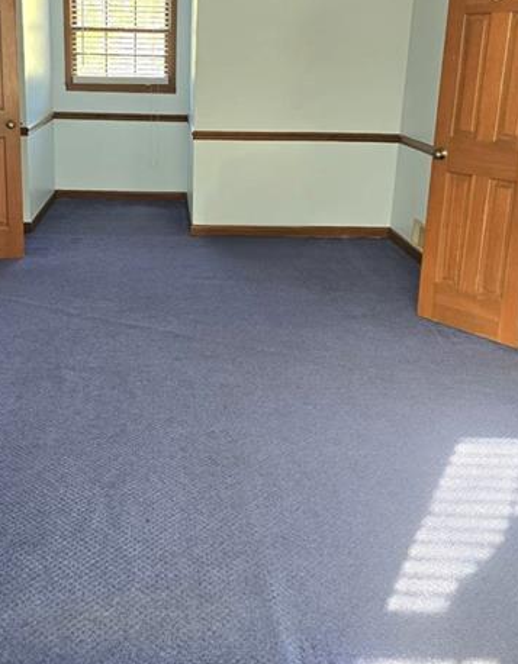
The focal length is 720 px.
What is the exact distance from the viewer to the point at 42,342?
11.5 feet

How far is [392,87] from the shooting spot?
17.6ft

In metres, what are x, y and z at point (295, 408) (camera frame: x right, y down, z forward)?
(0.14, 0.31, 3.07)

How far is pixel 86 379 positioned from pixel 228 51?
300cm

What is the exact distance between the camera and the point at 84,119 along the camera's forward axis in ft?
21.2

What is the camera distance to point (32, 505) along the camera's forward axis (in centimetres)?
233

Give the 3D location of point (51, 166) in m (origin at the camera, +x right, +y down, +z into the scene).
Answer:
(-1.91, -1.53, 6.39)

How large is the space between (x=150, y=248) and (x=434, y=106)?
218 cm

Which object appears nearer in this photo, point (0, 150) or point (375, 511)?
point (375, 511)

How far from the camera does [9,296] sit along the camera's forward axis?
408 cm

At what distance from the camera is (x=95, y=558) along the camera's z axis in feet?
7.00

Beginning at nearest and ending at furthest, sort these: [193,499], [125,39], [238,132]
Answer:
1. [193,499]
2. [238,132]
3. [125,39]

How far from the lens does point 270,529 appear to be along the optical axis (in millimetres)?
2322

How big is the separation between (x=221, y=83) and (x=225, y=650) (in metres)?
4.20

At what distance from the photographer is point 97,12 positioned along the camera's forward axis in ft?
20.3

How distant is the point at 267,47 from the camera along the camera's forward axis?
512cm

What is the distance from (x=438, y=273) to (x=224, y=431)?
1.75 metres

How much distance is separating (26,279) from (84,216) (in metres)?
1.76

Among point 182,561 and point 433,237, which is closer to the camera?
point 182,561

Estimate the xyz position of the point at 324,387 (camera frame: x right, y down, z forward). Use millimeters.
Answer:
(279, 236, 3256)

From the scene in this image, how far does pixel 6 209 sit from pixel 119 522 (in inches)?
119

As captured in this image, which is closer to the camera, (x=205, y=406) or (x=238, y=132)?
(x=205, y=406)

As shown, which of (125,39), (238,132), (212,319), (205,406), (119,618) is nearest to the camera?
(119,618)
